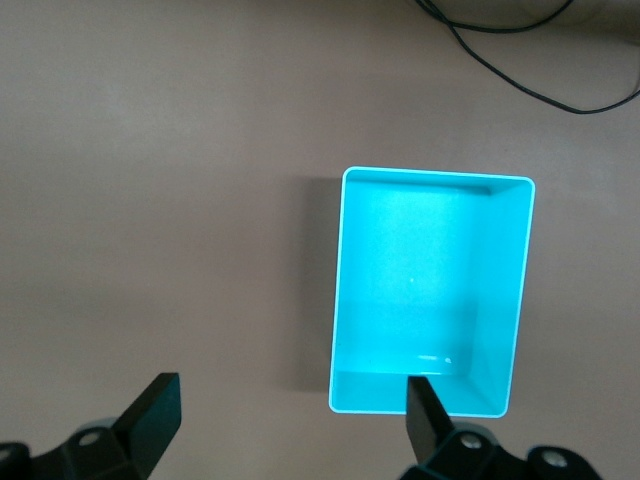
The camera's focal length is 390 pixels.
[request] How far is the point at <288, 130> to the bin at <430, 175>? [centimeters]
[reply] Looks like 22 cm.
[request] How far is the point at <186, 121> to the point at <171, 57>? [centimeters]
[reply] Looks like 9 cm.
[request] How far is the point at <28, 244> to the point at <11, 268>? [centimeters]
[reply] Looks like 5 cm.
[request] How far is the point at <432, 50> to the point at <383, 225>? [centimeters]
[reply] Looks like 26 cm.
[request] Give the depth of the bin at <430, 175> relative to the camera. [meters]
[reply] Depth: 0.48 m.
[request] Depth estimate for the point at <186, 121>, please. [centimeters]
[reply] Approximately 55 cm.
